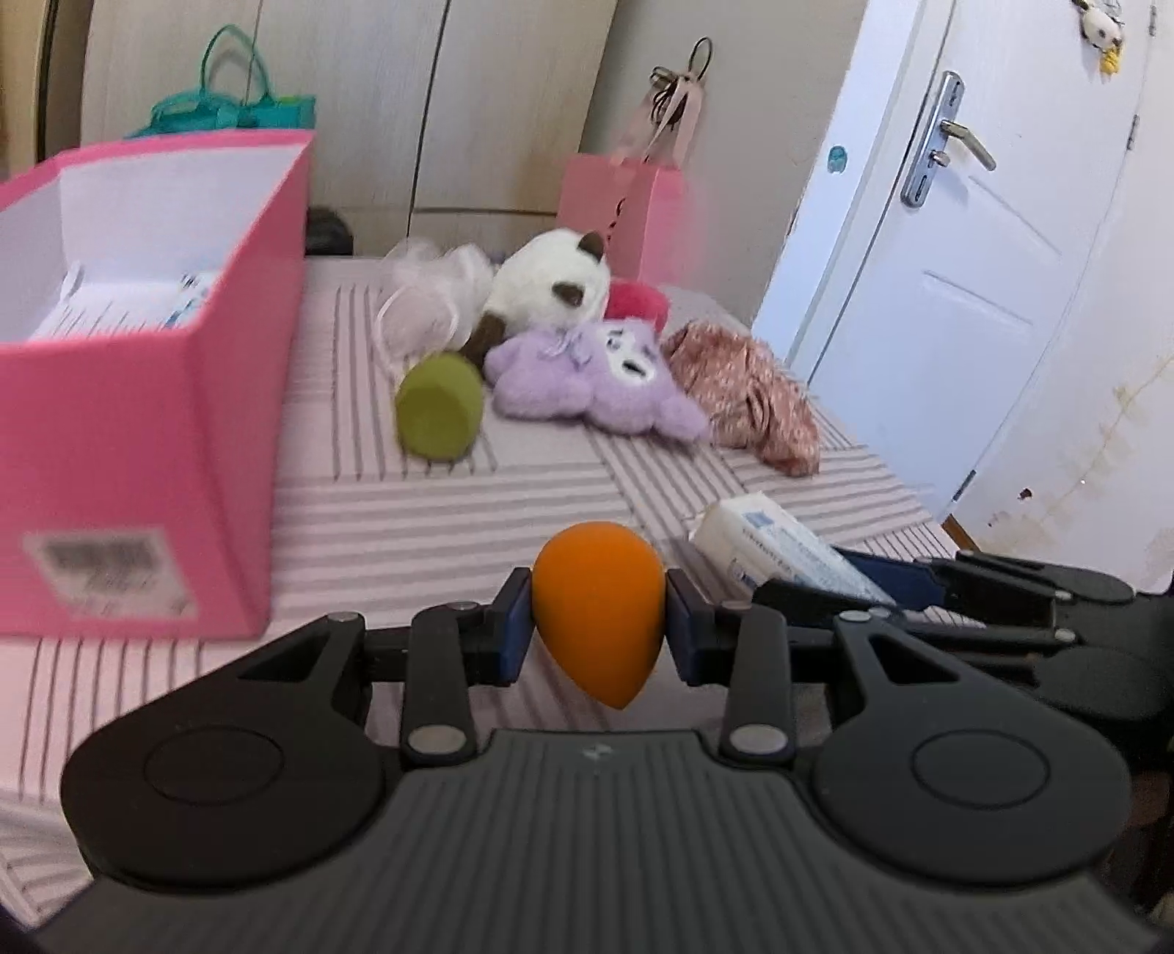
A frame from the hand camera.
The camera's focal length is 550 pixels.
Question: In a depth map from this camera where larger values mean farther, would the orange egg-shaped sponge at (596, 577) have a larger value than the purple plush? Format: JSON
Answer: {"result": "no"}

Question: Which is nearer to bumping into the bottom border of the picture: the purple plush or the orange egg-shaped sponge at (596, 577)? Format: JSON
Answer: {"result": "the orange egg-shaped sponge"}

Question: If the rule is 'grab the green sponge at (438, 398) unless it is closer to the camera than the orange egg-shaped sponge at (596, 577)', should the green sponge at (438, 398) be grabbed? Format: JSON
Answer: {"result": "yes"}

